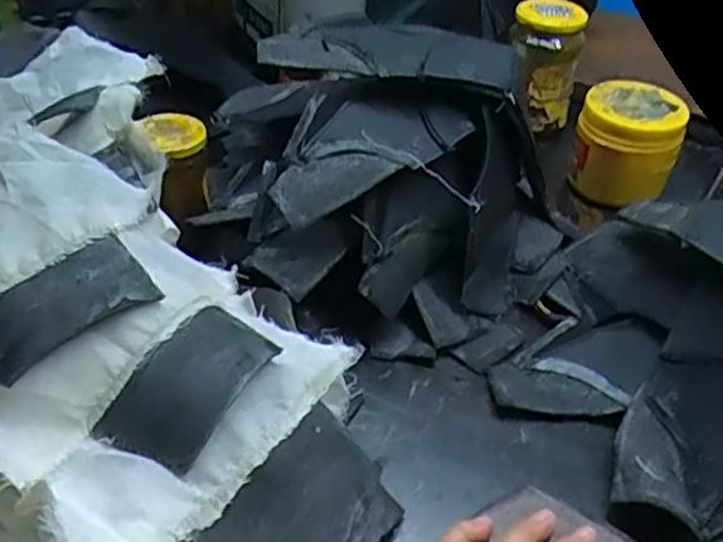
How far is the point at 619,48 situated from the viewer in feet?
3.159

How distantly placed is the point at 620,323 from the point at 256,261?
0.270 meters

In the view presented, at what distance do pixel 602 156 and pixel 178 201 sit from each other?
375 mm

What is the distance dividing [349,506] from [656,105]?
46.6 centimetres

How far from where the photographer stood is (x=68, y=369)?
1.388ft

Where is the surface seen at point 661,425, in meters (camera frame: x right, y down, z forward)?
(0.193, 0.099, 0.462)

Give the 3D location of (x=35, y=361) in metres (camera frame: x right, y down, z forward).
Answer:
(-0.187, 0.052, 0.414)

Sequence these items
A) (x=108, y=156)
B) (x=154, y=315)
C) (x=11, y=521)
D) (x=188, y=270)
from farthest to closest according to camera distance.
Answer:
(x=108, y=156)
(x=188, y=270)
(x=154, y=315)
(x=11, y=521)

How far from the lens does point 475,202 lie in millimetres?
514

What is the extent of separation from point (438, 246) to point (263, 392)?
0.185m

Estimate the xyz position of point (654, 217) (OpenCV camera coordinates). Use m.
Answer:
(0.215, -0.039, 0.528)

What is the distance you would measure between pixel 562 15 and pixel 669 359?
39.0cm

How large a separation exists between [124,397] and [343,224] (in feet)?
0.620

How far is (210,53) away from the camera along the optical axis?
82.3 cm

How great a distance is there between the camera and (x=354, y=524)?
398mm

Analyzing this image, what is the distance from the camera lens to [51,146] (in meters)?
0.521

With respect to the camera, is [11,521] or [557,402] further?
[557,402]

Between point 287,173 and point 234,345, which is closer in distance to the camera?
point 234,345

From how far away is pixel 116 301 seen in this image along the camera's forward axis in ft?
1.418

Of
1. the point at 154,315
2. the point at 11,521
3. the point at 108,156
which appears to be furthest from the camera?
the point at 108,156

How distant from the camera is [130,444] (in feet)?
1.321

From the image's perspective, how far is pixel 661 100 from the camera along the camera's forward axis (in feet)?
2.156

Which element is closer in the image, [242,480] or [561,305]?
[242,480]
